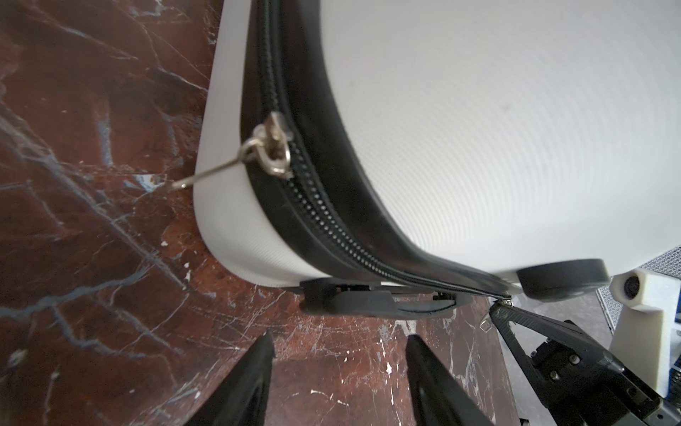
**Question:** Does the point at (396, 360) fall at a range of less than 10 centimetres from the camera?
**Answer:** no

**Question:** What's the camera depth reading for the point at (72, 370)? Spell it out.
**Answer:** nine centimetres

**Question:** Looking at this photo, is the point at (134, 30) or the point at (463, 177) farther from where the picture was taken?
**Answer:** the point at (134, 30)

